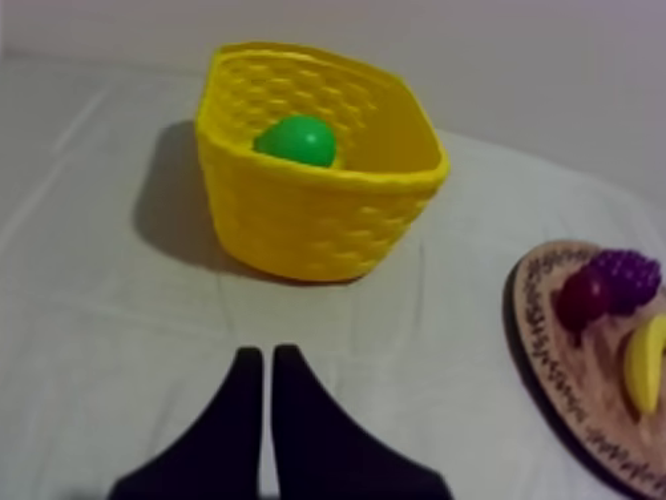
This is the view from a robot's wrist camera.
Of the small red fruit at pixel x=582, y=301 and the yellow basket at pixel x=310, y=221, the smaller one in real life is the small red fruit.
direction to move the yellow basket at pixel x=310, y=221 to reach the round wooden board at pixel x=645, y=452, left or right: right
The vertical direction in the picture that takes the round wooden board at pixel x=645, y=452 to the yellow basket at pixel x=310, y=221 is up.
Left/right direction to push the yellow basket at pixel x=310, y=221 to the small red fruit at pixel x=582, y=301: right.
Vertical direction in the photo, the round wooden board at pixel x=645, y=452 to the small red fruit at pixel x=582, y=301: up.
